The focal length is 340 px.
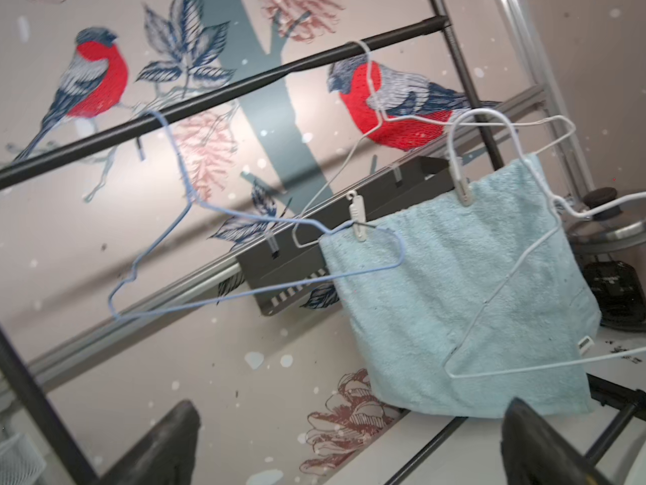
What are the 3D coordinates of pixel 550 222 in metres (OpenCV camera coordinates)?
(0.270, -0.023, 0.382)

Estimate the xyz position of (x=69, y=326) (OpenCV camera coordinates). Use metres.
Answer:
(-0.400, 0.122, 0.582)

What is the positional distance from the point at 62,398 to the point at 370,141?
2.231 feet

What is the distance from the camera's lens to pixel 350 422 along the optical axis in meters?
0.706

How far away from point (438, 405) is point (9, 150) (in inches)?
29.68

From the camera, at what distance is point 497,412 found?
472mm

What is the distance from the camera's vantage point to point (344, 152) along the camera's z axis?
70.0 cm

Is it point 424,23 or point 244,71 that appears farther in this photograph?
point 244,71

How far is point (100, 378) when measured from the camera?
59.8 cm

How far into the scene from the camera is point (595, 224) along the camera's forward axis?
53.9cm

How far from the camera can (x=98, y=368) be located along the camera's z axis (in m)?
0.597

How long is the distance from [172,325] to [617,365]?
742 millimetres

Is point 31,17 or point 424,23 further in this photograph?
point 31,17

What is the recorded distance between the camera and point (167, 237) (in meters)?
0.620

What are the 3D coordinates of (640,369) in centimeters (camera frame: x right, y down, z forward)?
(49.0, 18.2, 49.9)

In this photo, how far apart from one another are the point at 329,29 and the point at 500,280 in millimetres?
568

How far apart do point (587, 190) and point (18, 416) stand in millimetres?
1203

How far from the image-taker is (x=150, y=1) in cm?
60.7

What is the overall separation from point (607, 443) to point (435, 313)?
26.4 centimetres

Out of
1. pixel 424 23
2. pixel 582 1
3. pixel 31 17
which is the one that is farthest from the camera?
pixel 582 1

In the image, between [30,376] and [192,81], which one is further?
[192,81]

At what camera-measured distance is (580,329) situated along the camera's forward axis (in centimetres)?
41.4

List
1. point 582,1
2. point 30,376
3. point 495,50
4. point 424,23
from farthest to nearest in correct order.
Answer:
1. point 495,50
2. point 582,1
3. point 424,23
4. point 30,376
